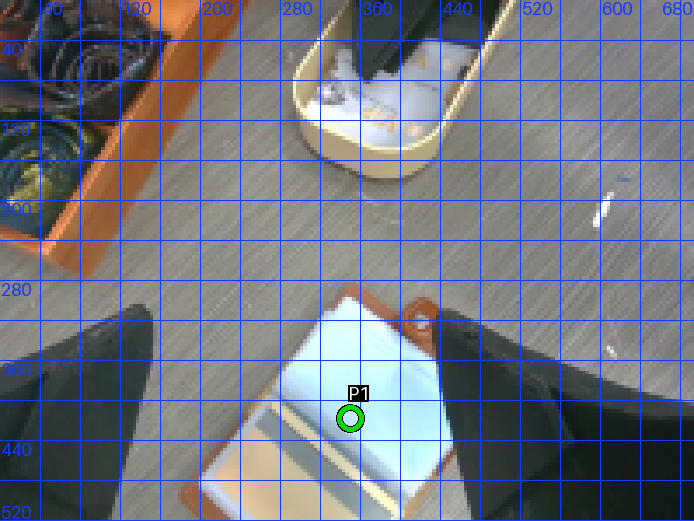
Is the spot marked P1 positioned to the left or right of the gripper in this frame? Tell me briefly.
Right, I think.

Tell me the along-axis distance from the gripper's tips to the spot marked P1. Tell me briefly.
Estimated 2 cm.

